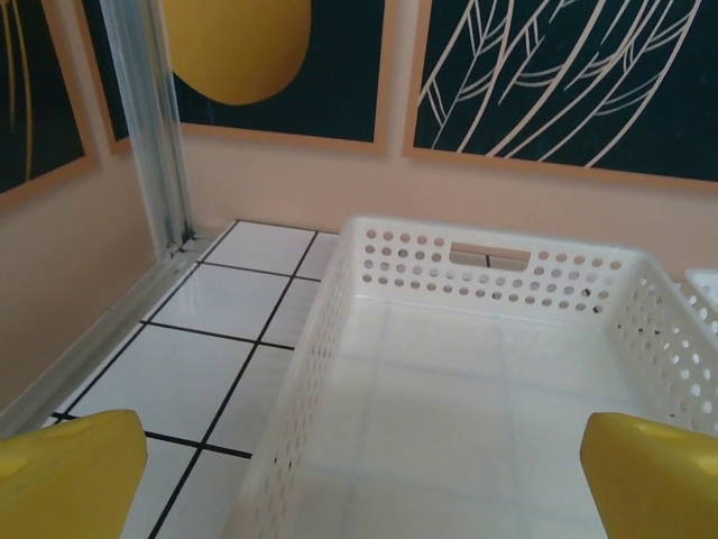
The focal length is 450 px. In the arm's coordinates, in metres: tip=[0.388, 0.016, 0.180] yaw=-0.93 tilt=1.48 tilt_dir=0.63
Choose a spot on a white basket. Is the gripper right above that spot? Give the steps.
White basket: pixel (447, 381)
Spot straight below the gripper: below the picture
Gap right in the picture ≈ 0.077 m
Gap up in the picture ≈ 0.183 m
Picture right, in the arm's axes = (cos(yaw), sin(yaw)) = (cos(-0.93), sin(-0.93)) = (0.598, -0.802)
Picture up, in the arm's axes = (-sin(yaw), cos(yaw)) = (0.802, 0.598)
Move = gap right * picture right + gap up * picture up = 0.077 * (0.598, -0.802) + 0.183 * (0.802, 0.598) = (0.193, 0.048) m
Target = tip + move = (0.388, 0.016) + (0.193, 0.048) = (0.581, 0.064) m
Distance to move = sqrt(0.193^2 + 0.048^2) = 0.199 m
Lined up (within 0.02 m)? 0.199 >= 0.02, so no
